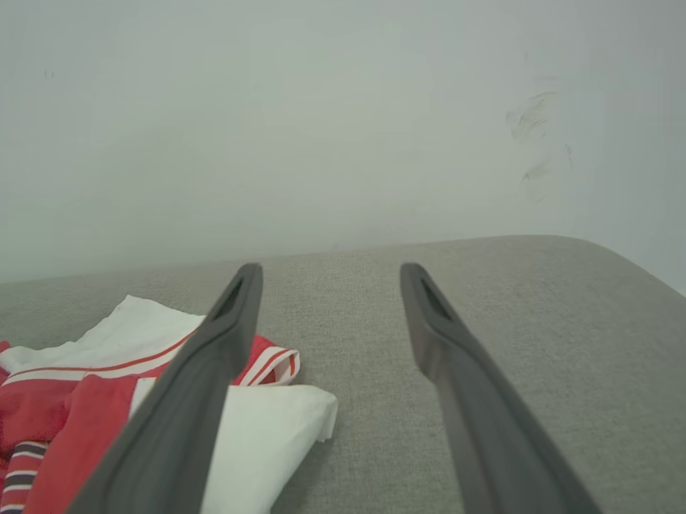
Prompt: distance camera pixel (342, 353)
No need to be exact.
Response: Around 27cm.

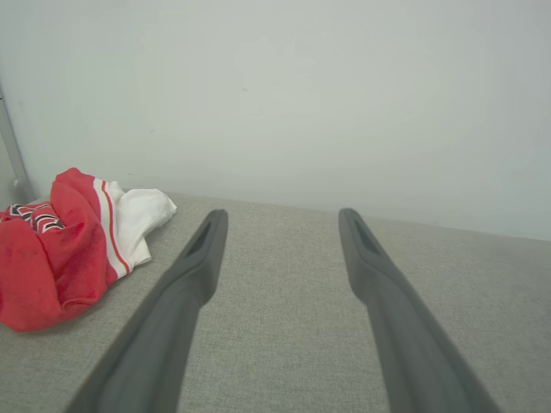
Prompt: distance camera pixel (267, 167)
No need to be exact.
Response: Around 66cm.

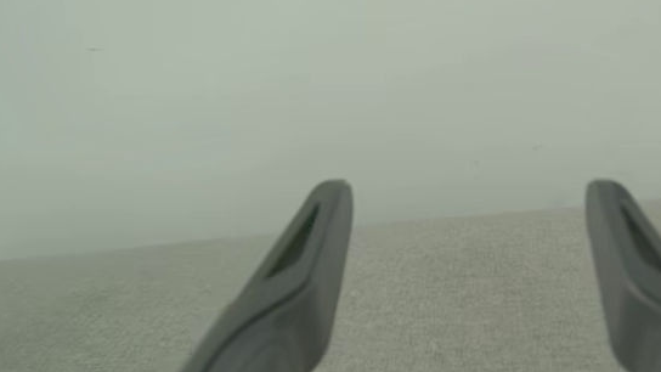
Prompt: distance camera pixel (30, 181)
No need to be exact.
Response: Around 86cm.

